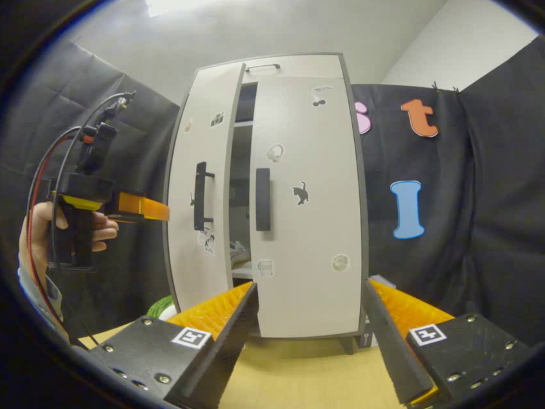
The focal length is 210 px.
Checking: how far is point (334, 226) from my camera right now?

46.5 cm.

Straight-line distance, point (334, 226) to point (329, 103)?

38.9 cm.

Tell me the distance between the camera and point (373, 177).

96.2 cm.

Tell me the distance between point (392, 52) and point (373, 177).

185.4 cm.

Point (396, 211) is it farther from camera than point (318, 97)?

Yes.

Say the depth of point (392, 52).

134.1 cm.

